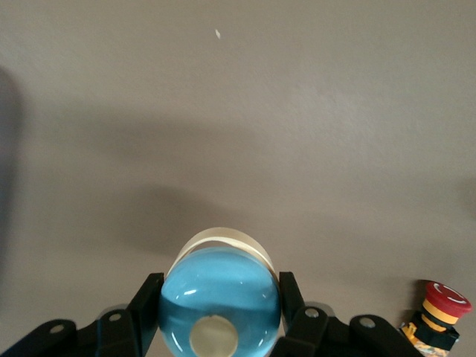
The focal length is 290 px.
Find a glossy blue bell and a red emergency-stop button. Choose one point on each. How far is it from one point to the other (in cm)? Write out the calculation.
Glossy blue bell: pixel (219, 302), depth ≈ 12.1 cm
Red emergency-stop button: pixel (445, 302), depth ≈ 26.8 cm
Offset in the image plane ≈ 21.1 cm
Depth offset = 26.8 - 12.1 = 14.7 cm
Total distance = √(offset in the image plane² + depth offset²) = √(21.1² + 14.7²) = 25.7 cm
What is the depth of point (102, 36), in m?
0.246
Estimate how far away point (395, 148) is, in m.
0.267
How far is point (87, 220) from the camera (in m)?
0.277
